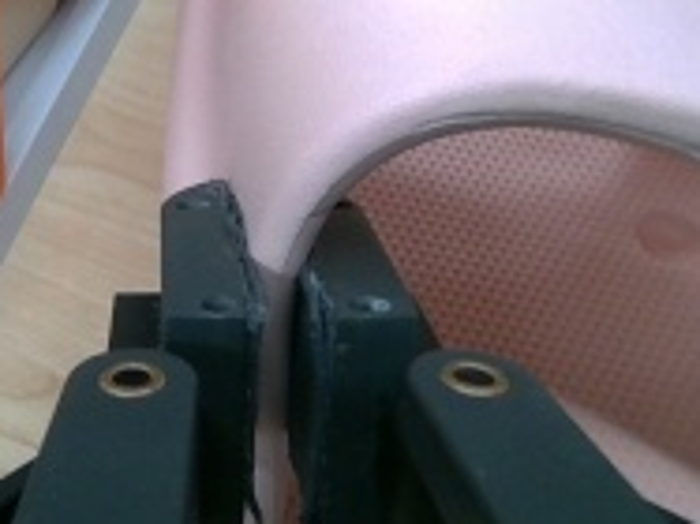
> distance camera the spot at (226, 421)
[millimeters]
78mm.
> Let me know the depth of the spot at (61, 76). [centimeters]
19.6cm.
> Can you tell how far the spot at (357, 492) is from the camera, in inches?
3.2in.
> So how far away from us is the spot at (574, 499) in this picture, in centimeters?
6.1cm.
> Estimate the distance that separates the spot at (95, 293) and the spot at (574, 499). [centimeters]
14.2cm.
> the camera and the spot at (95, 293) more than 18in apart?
No.
